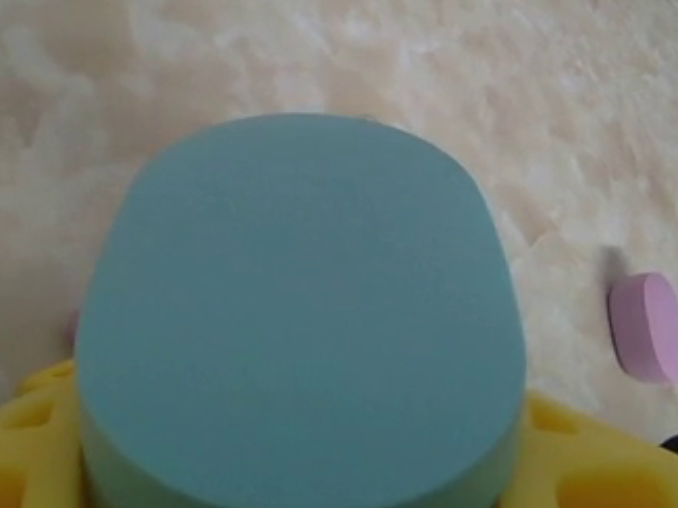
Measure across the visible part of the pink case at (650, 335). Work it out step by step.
Actual span: about 5.7 cm
Edge pixels: (636, 275), (661, 382)
Apparent span = sqrt((661 - 636)^2 + (382 - 275)^2) = 110 px
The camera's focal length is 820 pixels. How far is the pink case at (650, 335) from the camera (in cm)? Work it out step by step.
Depth = focal length * actual span / apparent span = 820 * 5.7 / 110 = 42.5 cm
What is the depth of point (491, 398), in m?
0.07
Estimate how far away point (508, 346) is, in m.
0.07
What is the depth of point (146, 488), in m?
0.06
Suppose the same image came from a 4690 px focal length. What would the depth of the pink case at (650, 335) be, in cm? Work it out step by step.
Depth = focal length * actual span / apparent span = 4690 * 5.7 / 110 = 243.0 cm
